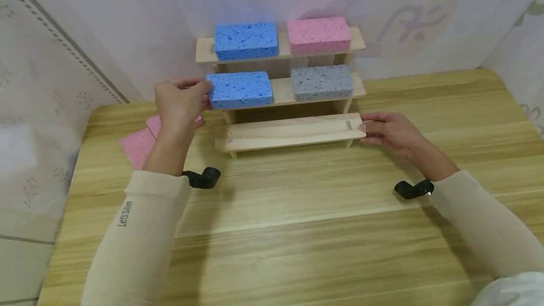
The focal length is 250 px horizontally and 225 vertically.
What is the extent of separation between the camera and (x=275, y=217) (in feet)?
1.527

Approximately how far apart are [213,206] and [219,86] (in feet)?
0.801

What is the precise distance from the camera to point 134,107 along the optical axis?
1.971ft

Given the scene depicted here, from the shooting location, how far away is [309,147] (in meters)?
0.513

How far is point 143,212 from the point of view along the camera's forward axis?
0.296 m

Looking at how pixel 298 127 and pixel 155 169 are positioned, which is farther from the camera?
pixel 298 127

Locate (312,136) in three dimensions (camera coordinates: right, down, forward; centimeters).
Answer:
(8.2, -3.7, 48.7)

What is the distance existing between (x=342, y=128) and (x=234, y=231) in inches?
11.93

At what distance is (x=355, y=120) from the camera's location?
49.4 centimetres

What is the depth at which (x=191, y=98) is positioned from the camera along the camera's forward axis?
358mm

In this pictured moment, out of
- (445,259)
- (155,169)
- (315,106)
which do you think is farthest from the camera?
(315,106)

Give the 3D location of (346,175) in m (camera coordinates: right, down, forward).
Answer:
(0.151, 0.052, 0.490)

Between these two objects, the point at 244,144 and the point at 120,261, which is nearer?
the point at 120,261

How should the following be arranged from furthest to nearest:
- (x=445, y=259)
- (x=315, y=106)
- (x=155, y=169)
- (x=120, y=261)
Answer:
(x=315, y=106), (x=445, y=259), (x=155, y=169), (x=120, y=261)

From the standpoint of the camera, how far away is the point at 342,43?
41.1 centimetres

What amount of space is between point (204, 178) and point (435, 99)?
0.559m

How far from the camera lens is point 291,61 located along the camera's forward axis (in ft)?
1.779

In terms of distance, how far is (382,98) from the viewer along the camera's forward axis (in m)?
0.577

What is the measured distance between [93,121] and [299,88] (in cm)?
47.2

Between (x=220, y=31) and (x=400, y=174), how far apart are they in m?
0.453

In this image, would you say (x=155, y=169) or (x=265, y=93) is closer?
(x=155, y=169)

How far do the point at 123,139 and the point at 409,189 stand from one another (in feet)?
1.894

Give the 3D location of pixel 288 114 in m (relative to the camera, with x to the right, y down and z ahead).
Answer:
(0.038, -0.100, 0.572)
